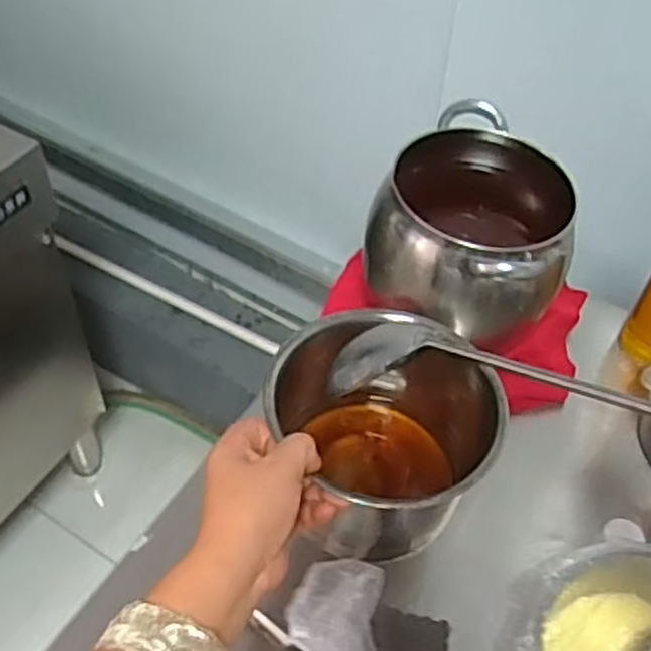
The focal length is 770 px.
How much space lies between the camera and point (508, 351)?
0.719 metres

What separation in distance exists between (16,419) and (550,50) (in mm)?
982

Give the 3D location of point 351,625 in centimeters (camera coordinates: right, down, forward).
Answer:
(1.7, 19.2, 48.9)

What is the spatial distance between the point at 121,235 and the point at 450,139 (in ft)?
3.249

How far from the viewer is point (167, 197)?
144.2cm

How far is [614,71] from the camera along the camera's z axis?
1.107 m

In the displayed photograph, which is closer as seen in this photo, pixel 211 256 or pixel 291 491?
pixel 291 491

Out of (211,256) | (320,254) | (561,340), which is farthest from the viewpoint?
(211,256)

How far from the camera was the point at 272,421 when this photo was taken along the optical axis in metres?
0.501

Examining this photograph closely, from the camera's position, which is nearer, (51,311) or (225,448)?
(225,448)

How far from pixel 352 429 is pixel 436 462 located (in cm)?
7.0

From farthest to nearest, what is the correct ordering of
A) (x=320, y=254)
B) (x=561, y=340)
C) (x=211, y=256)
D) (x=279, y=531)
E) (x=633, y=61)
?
(x=211, y=256) → (x=320, y=254) → (x=633, y=61) → (x=561, y=340) → (x=279, y=531)

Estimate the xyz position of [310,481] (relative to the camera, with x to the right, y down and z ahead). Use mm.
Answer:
(-9, 96, 475)

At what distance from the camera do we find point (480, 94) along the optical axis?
124.3cm

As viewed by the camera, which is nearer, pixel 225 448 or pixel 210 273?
pixel 225 448

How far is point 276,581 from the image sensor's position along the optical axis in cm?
42.6

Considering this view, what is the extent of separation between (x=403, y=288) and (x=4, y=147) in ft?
1.706

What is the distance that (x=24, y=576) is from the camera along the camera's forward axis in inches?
55.93

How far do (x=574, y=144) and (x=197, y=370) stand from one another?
78.5 centimetres

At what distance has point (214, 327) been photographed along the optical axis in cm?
146.3

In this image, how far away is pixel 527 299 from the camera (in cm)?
68.2

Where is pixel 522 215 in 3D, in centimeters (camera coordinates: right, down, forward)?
(18.5, -10.4, 72.4)

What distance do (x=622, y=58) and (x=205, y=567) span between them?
98.9cm
